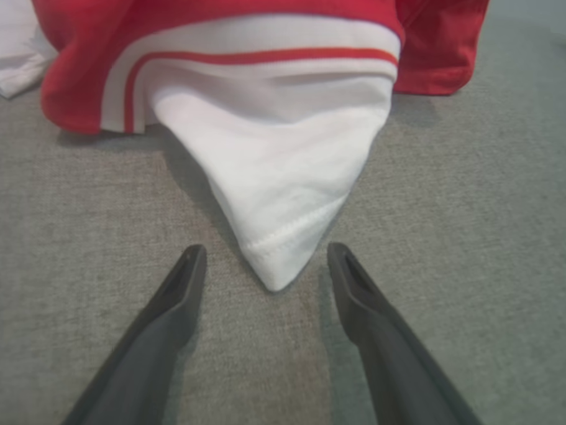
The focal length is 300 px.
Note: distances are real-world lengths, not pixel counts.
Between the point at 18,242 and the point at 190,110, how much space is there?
2.77 inches

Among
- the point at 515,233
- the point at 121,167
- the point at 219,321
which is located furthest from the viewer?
the point at 515,233

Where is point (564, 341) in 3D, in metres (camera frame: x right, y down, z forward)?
(0.111, 0.050, 0.117)

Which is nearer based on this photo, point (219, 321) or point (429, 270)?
point (219, 321)

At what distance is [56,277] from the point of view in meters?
0.089

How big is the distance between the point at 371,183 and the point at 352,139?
3.5cm

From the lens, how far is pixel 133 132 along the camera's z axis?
4.93 inches

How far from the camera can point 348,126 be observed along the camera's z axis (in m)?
0.111

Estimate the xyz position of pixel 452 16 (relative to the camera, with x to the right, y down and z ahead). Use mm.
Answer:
(85, -98, 158)

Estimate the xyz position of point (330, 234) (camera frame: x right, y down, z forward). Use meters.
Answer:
(0.018, 0.009, 0.117)

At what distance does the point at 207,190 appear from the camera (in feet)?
0.385

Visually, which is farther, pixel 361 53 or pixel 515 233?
pixel 515 233

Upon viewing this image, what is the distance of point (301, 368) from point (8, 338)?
0.084 metres

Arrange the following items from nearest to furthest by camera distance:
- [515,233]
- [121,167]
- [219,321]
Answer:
[219,321] → [121,167] → [515,233]

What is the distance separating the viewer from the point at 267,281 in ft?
0.314

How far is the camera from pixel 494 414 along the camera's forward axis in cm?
9.8

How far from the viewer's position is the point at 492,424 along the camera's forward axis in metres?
0.095

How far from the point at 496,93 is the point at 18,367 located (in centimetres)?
28.2

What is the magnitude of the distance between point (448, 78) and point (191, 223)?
0.170m

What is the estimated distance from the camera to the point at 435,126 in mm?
171

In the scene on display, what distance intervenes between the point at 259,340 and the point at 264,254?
0.089 ft

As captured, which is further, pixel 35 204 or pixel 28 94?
pixel 28 94

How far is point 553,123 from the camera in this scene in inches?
7.99
